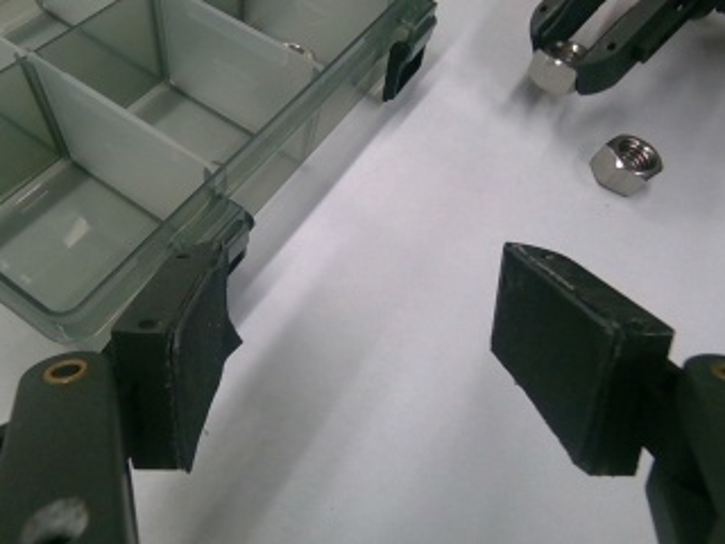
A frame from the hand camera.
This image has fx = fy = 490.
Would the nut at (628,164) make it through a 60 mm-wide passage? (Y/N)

Y

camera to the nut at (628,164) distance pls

186 mm

